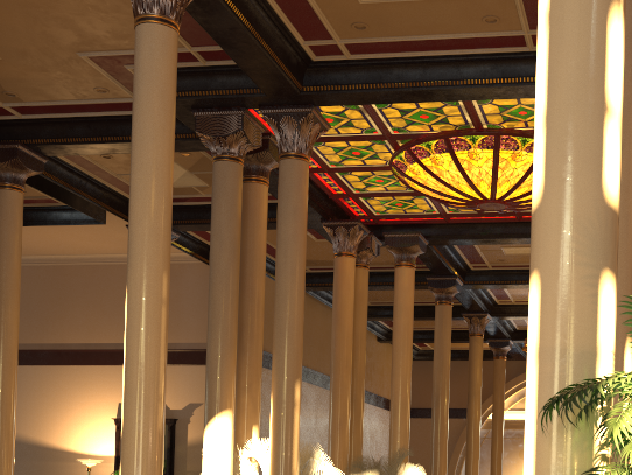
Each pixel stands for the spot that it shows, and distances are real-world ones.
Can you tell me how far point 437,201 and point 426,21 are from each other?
5.14m

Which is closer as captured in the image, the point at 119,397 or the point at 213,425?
the point at 213,425

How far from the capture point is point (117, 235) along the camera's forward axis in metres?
21.2

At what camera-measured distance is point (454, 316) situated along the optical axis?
2561 centimetres

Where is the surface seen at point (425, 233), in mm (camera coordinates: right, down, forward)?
(1871, -86, 18327)

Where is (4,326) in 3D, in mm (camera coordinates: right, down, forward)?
(-4063, 1231, 14403)

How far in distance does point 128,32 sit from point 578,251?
349 inches

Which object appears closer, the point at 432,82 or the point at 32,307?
the point at 432,82

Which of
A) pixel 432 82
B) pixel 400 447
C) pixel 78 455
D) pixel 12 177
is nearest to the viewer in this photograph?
pixel 432 82

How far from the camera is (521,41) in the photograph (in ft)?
37.1

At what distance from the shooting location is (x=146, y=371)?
8.89 meters

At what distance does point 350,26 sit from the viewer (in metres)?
11.4

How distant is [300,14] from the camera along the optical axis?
1122 centimetres

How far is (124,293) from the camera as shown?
74.1ft

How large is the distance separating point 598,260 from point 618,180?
361 mm

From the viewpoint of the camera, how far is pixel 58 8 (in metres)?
11.6

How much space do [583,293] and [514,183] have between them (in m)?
10.6

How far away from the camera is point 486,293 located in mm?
23854

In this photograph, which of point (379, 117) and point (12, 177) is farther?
point (12, 177)

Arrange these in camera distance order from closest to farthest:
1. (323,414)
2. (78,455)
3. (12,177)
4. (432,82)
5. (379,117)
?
(432,82), (379,117), (12,177), (78,455), (323,414)

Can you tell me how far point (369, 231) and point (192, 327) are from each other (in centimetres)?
569

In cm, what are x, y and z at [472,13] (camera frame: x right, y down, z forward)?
(154, -219, 1082)

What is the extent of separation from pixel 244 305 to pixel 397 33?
394 centimetres
